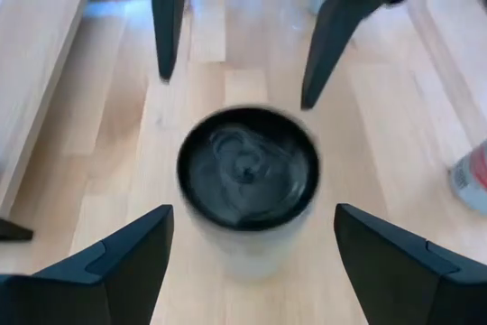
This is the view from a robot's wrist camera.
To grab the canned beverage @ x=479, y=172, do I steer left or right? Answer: Right.
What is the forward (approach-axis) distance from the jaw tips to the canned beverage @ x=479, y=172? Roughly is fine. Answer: 0.11 m.
